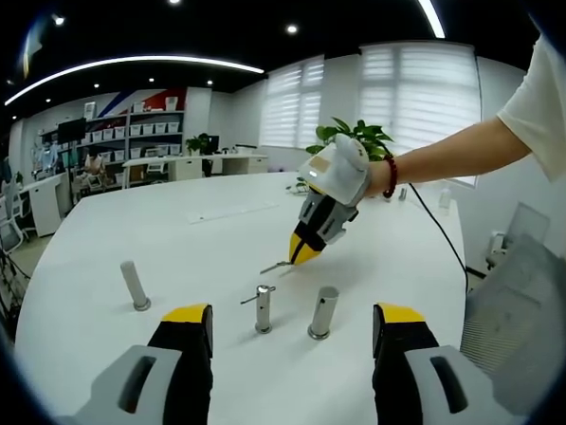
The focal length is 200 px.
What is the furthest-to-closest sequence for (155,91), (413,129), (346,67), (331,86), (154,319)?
(155,91), (331,86), (346,67), (413,129), (154,319)

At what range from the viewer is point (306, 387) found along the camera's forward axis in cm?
13.1

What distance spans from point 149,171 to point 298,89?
11.939 feet

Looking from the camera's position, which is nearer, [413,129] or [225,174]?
[413,129]

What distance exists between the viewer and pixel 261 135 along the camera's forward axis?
427.3 cm

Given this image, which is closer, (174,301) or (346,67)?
(174,301)

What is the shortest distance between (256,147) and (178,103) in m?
2.622

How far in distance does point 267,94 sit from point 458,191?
409.6cm

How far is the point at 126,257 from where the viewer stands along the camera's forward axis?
28.6cm

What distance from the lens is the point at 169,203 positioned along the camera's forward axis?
601 millimetres

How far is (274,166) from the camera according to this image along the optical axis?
3.991m

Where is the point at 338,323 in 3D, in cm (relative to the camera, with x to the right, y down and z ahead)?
(6.8, 13.6, 21.4)

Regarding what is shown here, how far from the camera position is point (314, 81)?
2.959m

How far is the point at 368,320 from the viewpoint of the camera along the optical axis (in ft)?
0.709

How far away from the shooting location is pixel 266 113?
4047 millimetres

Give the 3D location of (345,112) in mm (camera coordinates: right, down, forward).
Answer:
(915, -1493, 2610)

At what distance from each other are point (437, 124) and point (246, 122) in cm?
420.4

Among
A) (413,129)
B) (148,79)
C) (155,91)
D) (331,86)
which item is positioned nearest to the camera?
(413,129)

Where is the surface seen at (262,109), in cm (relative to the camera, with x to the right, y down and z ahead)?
(-48.8, -235.4, 414.5)

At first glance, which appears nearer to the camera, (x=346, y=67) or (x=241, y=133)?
(x=346, y=67)

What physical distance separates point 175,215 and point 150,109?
5045mm

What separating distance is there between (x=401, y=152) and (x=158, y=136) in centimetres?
508.3

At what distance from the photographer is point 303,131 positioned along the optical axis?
10.891 feet
